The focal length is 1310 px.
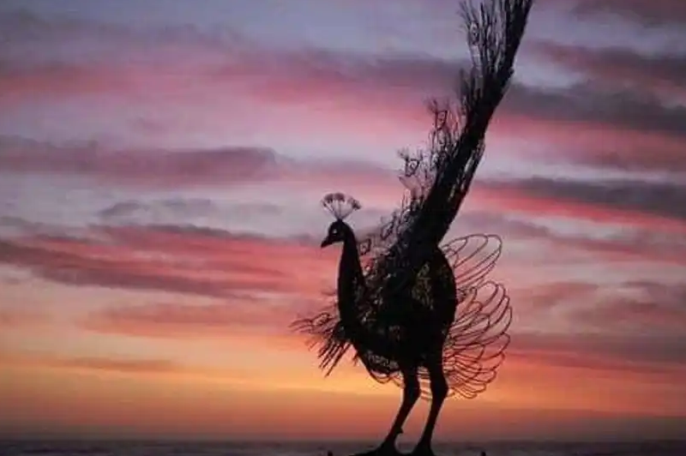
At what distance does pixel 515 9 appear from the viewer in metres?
7.04

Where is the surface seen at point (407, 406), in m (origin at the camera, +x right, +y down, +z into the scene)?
(0.35, 0.97, 7.16)

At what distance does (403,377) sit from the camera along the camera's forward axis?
7209mm

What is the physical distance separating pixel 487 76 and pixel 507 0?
425 millimetres

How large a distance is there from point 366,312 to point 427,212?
65 centimetres

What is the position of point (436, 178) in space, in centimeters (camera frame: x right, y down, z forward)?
(52, -27, 720)

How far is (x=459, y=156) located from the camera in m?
7.14

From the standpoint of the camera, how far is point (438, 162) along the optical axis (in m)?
7.26

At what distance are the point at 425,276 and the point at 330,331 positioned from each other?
26.1 inches

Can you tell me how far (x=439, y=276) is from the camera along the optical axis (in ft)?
23.5

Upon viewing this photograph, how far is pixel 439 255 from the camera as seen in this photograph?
23.6 ft

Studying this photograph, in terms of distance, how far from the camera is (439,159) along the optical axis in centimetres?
726

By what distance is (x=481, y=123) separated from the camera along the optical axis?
7125 mm

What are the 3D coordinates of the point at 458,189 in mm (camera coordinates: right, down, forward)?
(633, -214, 7177)

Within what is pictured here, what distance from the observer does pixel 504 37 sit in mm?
7096
